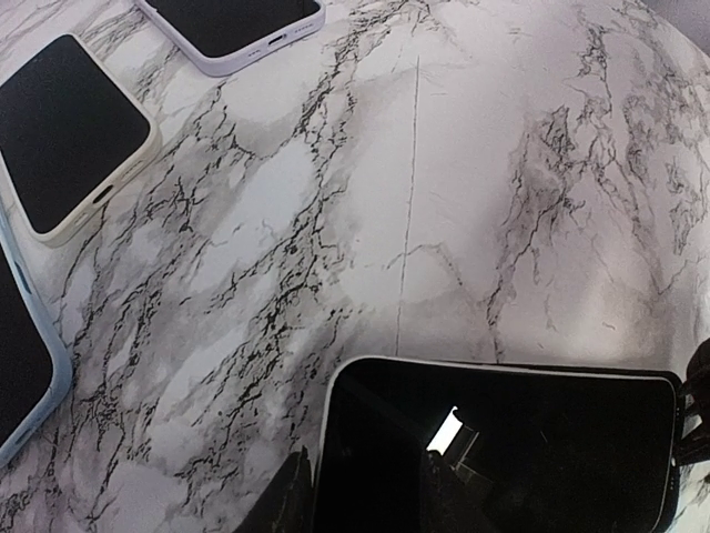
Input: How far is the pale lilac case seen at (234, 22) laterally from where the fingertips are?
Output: 0.068 m to the left
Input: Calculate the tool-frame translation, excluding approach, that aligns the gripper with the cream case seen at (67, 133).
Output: 0.141 m to the left, then 0.093 m up
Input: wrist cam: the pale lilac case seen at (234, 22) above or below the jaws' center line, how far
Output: 0.141 m up
